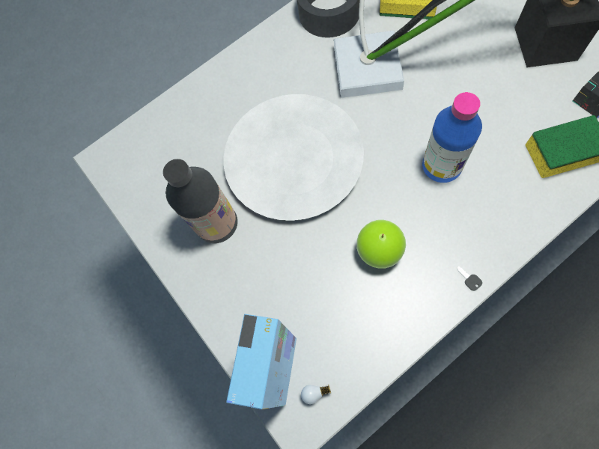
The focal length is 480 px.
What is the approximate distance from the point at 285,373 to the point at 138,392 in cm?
107.0

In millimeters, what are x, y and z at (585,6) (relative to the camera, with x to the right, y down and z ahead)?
(397, -303, 661)

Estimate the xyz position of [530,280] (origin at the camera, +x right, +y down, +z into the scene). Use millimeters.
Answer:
(709, 173, 1462)

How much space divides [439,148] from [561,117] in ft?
0.78

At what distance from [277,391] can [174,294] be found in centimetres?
22.9

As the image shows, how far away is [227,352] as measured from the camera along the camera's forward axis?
0.64 metres

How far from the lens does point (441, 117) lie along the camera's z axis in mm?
591

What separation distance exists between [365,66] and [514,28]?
0.837 feet

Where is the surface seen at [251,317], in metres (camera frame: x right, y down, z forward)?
(-0.048, 0.093, 0.478)

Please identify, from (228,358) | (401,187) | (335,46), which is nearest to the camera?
(228,358)

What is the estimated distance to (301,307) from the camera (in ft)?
2.14

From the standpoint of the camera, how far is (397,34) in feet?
2.25

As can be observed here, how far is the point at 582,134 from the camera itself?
65.6cm

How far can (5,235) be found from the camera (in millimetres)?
1700

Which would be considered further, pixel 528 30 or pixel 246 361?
pixel 528 30

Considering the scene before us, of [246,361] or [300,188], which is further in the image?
[300,188]

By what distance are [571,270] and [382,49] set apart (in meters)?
0.76

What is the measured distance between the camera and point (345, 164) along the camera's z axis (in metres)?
0.70

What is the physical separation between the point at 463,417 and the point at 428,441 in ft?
0.25

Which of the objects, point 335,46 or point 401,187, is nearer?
point 401,187

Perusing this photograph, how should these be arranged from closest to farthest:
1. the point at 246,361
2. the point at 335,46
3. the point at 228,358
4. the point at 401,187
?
the point at 246,361
the point at 228,358
the point at 401,187
the point at 335,46

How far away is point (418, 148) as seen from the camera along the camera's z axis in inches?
28.10

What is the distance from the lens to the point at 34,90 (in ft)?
6.26
